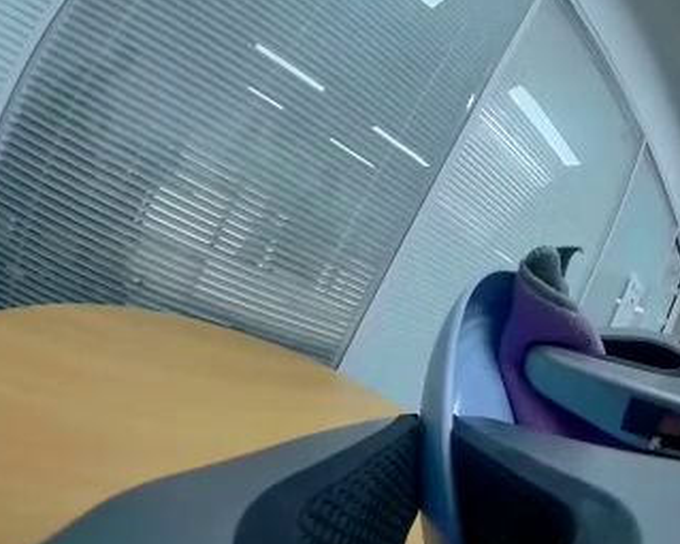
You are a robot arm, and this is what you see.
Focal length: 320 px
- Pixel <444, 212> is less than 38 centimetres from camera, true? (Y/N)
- N
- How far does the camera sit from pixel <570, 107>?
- 96.4 centimetres
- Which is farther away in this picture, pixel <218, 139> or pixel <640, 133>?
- pixel <640, 133>
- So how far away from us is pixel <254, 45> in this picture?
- 67.5 centimetres
